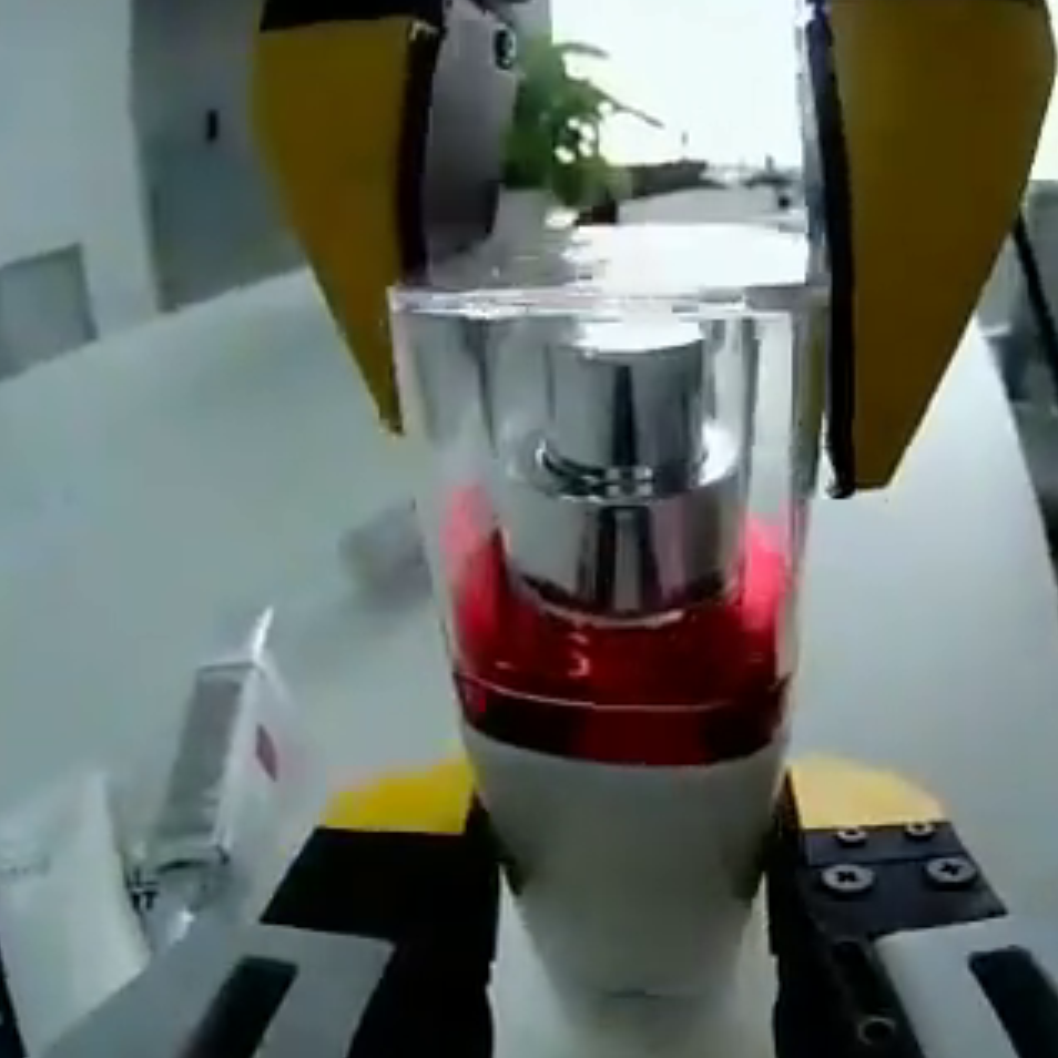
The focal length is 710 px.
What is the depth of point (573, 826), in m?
0.08
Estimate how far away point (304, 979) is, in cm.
4.9
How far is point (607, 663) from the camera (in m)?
0.07
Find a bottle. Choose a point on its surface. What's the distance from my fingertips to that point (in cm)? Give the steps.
Where the fingertips would meet: pixel (597, 737), depth ≈ 12.4 cm
Bottle: pixel (610, 380), depth ≈ 5.6 cm
Forward = object depth - fingertip depth = 5.6 - 12.4 = -6.8 cm
Right of the fingertips ≈ 0.2 cm
Down from the fingertips ≈ -5.7 cm
Total distance = √(forward² + right² + down²) = √((-6.8)² + 0.2² + (-5.7)²) = 8.9 cm
